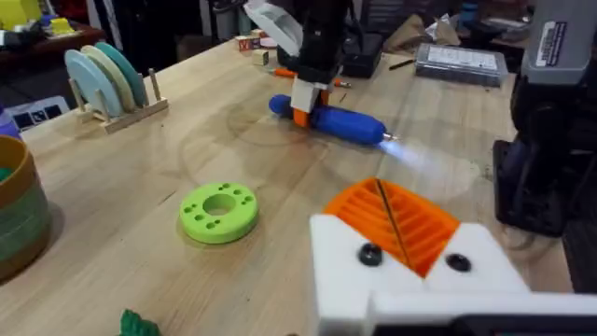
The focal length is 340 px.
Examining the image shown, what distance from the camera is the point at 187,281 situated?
33.0 centimetres

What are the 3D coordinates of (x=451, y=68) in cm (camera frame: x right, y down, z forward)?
(34.9, -23.2, 76.6)

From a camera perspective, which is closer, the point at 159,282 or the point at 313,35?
the point at 159,282

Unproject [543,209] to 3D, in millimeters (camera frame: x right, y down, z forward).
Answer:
(295, 45, 405)

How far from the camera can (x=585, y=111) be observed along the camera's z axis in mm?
359

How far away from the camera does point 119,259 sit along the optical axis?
0.350 m

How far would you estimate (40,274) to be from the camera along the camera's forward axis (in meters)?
0.333

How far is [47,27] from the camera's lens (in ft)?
4.633

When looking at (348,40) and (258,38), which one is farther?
(258,38)

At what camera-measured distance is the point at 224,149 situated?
524 mm

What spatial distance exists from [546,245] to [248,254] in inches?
13.08

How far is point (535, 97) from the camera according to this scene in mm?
365

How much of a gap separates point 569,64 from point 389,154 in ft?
0.782

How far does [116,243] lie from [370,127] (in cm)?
37.7

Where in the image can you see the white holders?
(466, 271)

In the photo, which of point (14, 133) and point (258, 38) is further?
point (258, 38)

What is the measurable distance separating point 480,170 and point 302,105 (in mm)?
282

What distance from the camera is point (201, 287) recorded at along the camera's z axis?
326 mm
